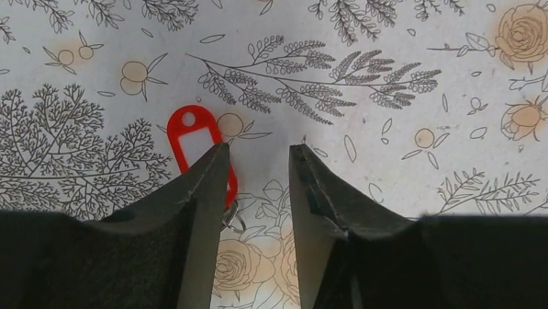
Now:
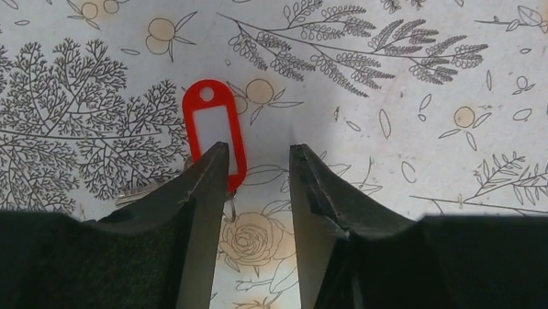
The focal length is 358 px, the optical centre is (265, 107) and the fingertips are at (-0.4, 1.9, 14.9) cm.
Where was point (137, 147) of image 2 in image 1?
[116, 183]
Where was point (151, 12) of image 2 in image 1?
[124, 56]
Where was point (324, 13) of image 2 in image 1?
[286, 49]
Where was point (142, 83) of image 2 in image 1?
[119, 122]
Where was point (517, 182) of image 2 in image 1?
[478, 196]
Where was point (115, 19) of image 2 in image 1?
[90, 64]
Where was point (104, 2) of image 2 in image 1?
[79, 49]
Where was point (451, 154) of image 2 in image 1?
[414, 174]
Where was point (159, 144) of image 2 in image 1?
[137, 179]
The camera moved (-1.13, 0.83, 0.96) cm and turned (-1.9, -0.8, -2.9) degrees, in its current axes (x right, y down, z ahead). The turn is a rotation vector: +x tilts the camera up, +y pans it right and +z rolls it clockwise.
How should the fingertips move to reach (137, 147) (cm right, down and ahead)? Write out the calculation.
Same point in image 1: (116, 183)
Lens distortion: small
With the camera's turn undone = (116, 183) rotated by (1.9, 0.8, 2.9) degrees = (119, 163)
Shift in x = 119 - 137 = -18 px
Pixels from centre = 119 - 265 = -146 px
Depth = (focal length × move right - pixels from centre × move ahead) / shift = (358 × (-1.13) - (-146) × 0.96) / (-18) = (-404.54 - (-140.16)) / (-18) = -264.38 / (-18) = 14.7 cm
Right of the camera = (x - centre x) × depth / focal length = (137 - 265) × 14.7 / 358 = -5.3 cm
Down from the camera = (y - centre y) × depth / focal length = (147 - 107) × 14.7 / 358 = 1.6 cm
From the fingertips = (right, down, depth) - fingertips = (-5.3, 1.6, 14.7) - (-0.4, 1.9, 14.9) = (-4.9, -0.3, -0.2) cm
Is that point where the fingertips would close? maybe
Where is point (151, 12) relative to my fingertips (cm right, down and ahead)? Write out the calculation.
Same point in image 1: (124, 56)
Lens distortion: small
With the camera's turn undone = (124, 56) rotated by (1.9, 0.8, 2.9) degrees = (132, 37)
Shift in y = 37 - 12 = 25 px
Pixels from centre = 37 - 107 = -70 px
Depth = (focal length × move down - pixels from centre × move ahead) / shift = (358 × 0.83 - (-70) × 0.96) / 25 = (297.14 - (-67.2)) / 25 = 364.34 / 25 = 14.6 cm
Right of the camera = (x - centre x) × depth / focal length = (151 - 265) × 14.6 / 358 = -4.6 cm
Down from the camera = (y - centre y) × depth / focal length = (12 - 107) × 14.6 / 358 = -3.9 cm
From the fingertips = (right, down, depth) - fingertips = (-4.6, -3.9, 14.6) - (-0.4, 1.9, 14.9) = (-4.2, -5.8, -0.3) cm
Is that point where the fingertips would close? no
